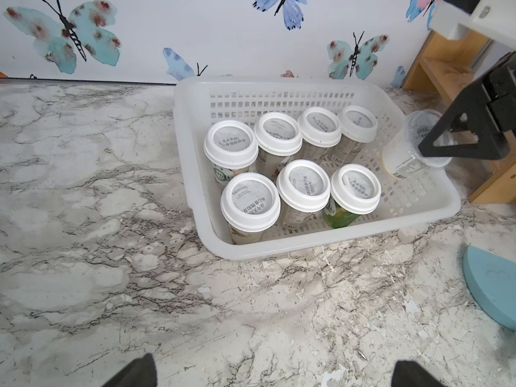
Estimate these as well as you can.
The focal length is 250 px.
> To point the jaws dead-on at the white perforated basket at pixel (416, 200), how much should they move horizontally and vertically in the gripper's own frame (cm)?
Move 20.7 cm right and 4.4 cm down.
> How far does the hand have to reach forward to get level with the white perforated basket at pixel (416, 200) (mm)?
Approximately 279 mm.
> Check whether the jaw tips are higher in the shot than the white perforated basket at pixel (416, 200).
No.
